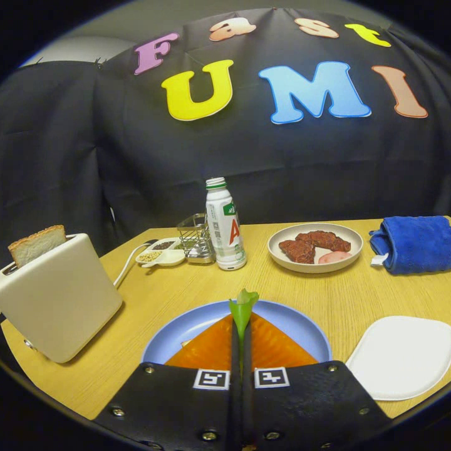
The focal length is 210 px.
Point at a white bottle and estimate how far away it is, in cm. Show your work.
Pixel: (221, 208)
Opposite edges: (208, 227), (238, 220)
Span in pixels = sqrt((238 - 208)^2 + (227 - 220)^2) = 31 px
True span ≈ 6.0 cm
Distance from the camera = focal length * true span / span in pixels = 210 * 6.0 / 31 = 40.6 cm
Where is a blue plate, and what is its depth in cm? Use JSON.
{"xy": [185, 327], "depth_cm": 24.3}
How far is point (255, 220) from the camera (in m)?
0.76
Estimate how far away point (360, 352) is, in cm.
16.1
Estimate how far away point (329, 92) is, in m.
0.50
